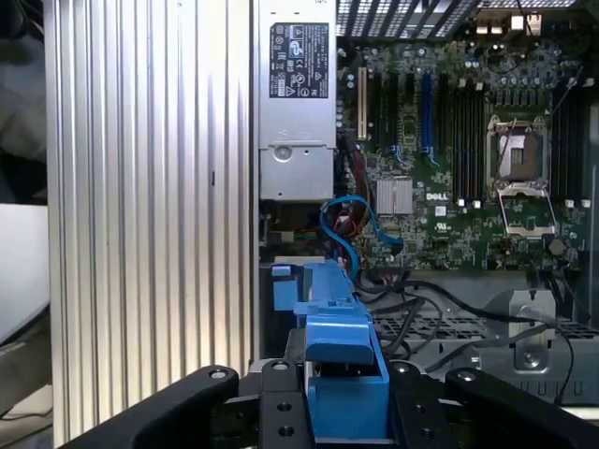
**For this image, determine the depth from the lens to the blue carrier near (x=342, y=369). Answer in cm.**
approx. 11.1 centimetres

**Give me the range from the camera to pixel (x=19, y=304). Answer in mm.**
approx. 559 millimetres

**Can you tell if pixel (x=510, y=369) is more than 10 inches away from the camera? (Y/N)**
Y

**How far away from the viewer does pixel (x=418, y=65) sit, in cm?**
approx. 45.3 centimetres

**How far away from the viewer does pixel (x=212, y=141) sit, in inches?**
approx. 18.8 inches

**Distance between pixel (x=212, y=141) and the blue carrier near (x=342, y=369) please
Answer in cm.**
approx. 41.7 centimetres

